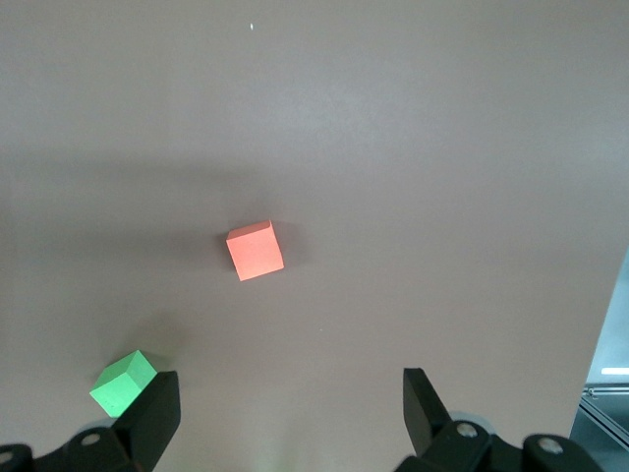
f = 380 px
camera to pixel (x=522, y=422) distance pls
Approximately 73.3 cm
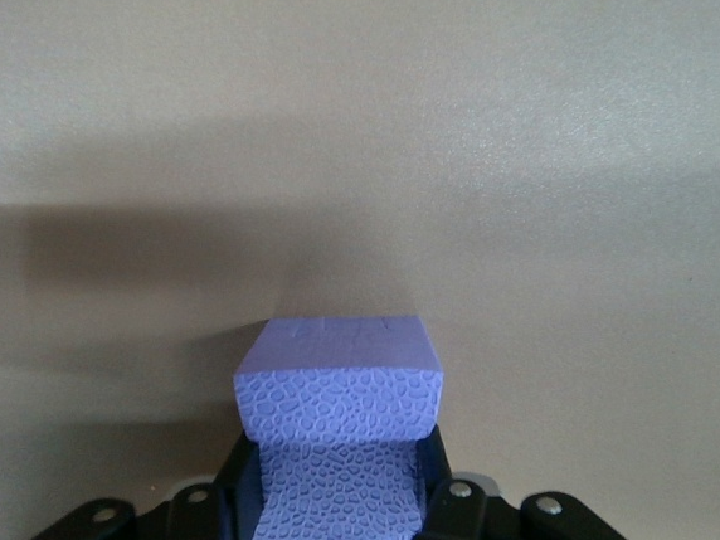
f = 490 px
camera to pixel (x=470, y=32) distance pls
Approximately 17.6 cm
